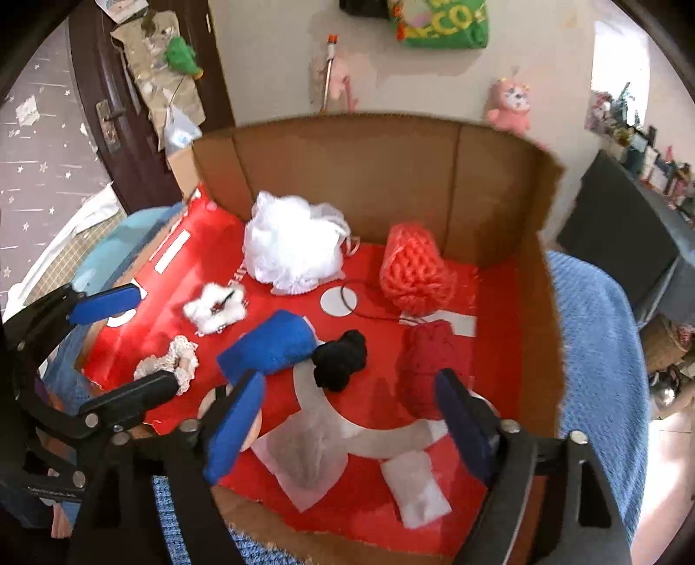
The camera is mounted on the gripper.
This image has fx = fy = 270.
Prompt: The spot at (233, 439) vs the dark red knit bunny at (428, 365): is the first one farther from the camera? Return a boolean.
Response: false

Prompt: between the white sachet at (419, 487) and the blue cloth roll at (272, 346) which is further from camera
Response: the blue cloth roll

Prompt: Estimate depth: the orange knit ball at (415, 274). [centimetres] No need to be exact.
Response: 19 cm

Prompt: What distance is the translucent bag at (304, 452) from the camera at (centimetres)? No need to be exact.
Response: 15 cm

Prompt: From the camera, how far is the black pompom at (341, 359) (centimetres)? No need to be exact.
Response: 17 cm

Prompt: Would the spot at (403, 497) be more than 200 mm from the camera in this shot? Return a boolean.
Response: false

